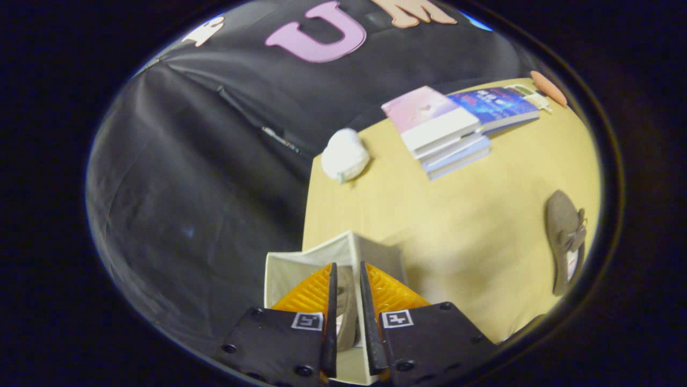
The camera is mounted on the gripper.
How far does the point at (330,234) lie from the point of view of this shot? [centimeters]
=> 49.5 cm
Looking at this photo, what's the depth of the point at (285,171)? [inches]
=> 28.8 in
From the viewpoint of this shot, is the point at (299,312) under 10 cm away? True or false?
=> true
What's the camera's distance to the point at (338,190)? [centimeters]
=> 56.1 cm
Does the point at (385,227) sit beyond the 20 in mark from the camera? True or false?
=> false
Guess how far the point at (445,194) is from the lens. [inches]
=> 13.3 in
